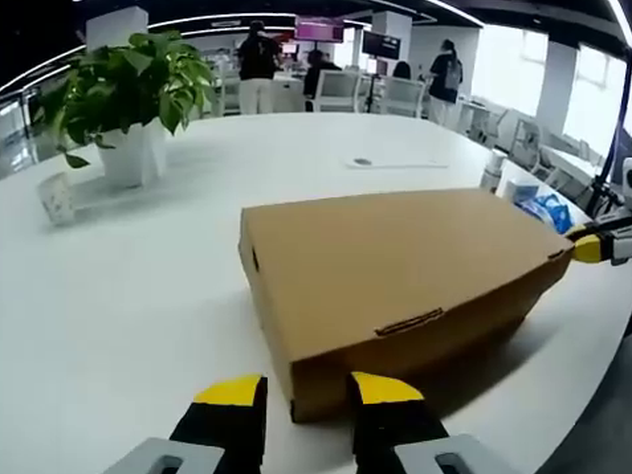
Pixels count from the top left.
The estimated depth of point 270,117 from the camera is 963 mm.
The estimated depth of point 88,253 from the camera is 301 mm.
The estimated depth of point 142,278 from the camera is 275 mm.
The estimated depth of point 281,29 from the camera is 5345 mm.
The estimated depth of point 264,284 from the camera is 148 mm.
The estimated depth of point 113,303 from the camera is 240 mm.
